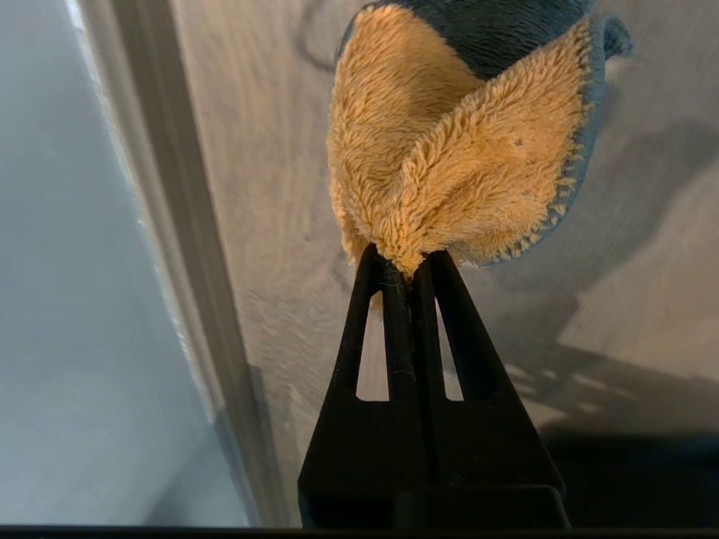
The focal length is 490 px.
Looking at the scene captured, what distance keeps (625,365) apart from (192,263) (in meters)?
0.407

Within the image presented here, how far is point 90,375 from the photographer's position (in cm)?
35.7

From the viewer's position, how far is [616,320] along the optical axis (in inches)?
16.53

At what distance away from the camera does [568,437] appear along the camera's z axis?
0.550 meters

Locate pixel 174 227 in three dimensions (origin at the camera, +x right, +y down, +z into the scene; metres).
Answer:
(-0.146, -0.032, 0.387)

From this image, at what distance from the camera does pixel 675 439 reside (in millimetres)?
506

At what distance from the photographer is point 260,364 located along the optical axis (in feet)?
1.988

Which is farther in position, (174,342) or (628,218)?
(174,342)

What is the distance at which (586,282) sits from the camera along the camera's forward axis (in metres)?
0.400

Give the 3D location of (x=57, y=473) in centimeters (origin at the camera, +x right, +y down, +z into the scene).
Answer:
(-21.7, 14.7, 34.7)

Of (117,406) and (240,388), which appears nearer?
(117,406)

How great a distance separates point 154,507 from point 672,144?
1.829 feet

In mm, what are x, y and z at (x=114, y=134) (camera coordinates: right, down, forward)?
(-158, -87, 315)

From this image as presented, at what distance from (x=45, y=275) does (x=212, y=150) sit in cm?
15.9

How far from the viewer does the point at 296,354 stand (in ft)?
1.872

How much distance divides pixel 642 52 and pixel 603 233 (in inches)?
5.20

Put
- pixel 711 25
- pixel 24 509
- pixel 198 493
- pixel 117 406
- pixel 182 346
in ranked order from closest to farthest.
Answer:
pixel 711 25 < pixel 24 509 < pixel 117 406 < pixel 182 346 < pixel 198 493

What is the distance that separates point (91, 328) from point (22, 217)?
0.106 m

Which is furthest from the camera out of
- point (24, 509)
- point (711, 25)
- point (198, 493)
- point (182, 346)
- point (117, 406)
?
point (198, 493)

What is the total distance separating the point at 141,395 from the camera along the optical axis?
42.9cm

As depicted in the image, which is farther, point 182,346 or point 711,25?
point 182,346

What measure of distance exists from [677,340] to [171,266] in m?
0.435

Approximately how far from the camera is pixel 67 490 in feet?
1.191
